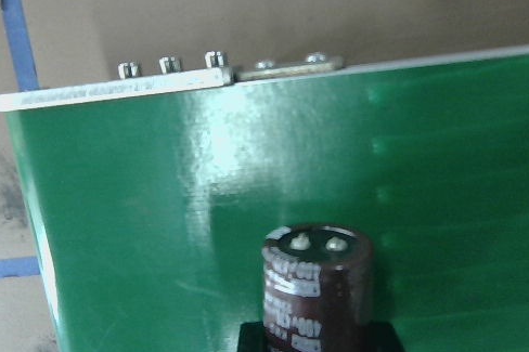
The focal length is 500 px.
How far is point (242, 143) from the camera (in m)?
0.159
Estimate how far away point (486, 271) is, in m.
0.163
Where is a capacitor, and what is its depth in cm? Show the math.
Position in the image: (318, 263)
Opposite edges: (265, 327), (365, 327)
Apparent size = 365 − 265 = 100 px
Physical size ≈ 2.8 cm
Distance from the camera = focal length × physical size / apparent size = 500 × 2.8 / 100 = 14.0 cm
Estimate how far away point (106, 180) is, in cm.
16.6
